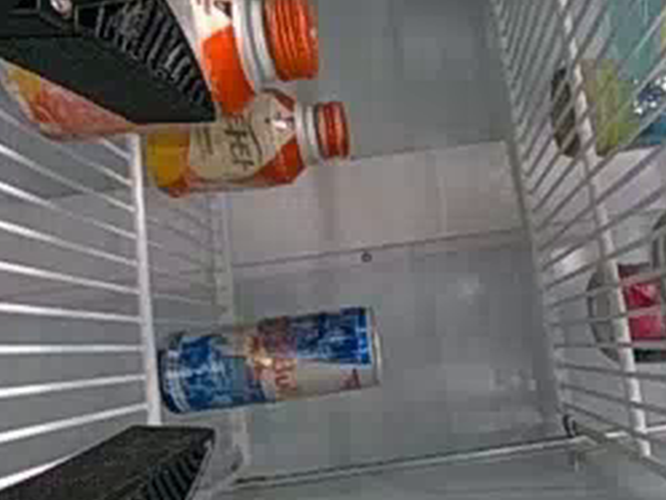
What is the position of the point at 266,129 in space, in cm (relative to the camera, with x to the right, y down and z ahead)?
(-4.0, -7.5, 37.8)

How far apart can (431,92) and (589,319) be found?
0.274 m

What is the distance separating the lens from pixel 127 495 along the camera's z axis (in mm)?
137

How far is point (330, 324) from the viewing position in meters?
0.353

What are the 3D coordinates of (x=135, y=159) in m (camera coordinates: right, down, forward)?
(-0.119, -0.056, 0.382)

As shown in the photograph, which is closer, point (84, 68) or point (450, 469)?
point (84, 68)

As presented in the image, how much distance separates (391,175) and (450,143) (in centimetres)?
6.3

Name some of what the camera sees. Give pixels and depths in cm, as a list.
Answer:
- can [268, 359]: 35.2 cm

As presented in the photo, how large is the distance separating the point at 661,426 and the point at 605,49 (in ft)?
1.067

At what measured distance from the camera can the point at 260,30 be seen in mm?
263

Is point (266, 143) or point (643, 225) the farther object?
point (643, 225)

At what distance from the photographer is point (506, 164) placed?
514 mm

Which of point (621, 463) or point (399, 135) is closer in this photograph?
point (621, 463)

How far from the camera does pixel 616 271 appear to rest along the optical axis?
320 millimetres

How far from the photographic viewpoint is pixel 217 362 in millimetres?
357

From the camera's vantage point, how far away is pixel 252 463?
1.660ft

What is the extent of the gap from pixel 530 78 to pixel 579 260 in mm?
163

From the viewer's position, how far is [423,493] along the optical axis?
37.4 centimetres
